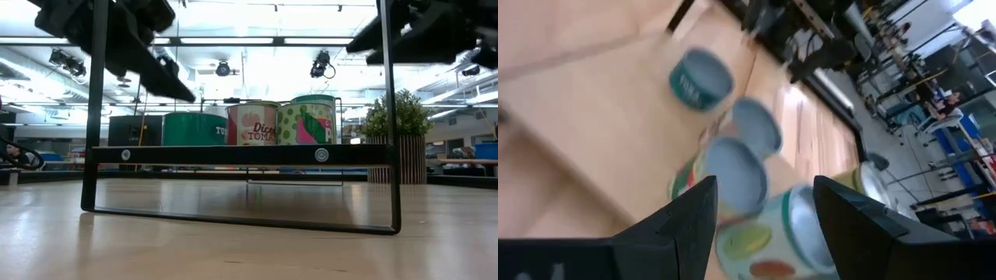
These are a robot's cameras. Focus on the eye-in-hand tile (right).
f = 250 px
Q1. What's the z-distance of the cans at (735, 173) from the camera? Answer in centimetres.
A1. ~17.9 centimetres

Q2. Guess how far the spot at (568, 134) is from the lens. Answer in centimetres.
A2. ~17.8 centimetres

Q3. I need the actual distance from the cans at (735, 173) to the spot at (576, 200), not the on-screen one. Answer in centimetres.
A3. ~13.1 centimetres

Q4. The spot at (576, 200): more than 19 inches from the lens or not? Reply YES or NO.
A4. NO

